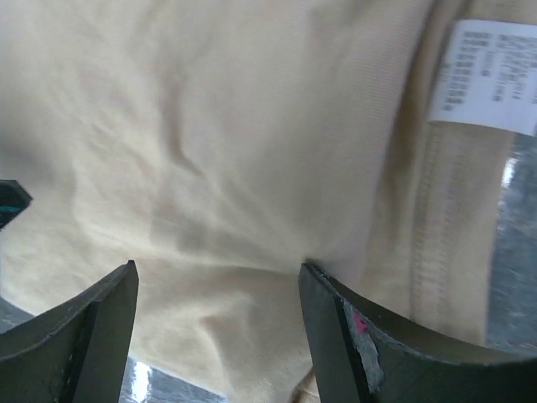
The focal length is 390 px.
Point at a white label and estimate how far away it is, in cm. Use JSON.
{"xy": [491, 77], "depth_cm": 11.4}
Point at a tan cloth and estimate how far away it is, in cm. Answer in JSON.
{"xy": [205, 158], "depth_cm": 14.9}
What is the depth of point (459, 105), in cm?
11.7
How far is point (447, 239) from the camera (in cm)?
14.2
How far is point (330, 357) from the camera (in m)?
0.109
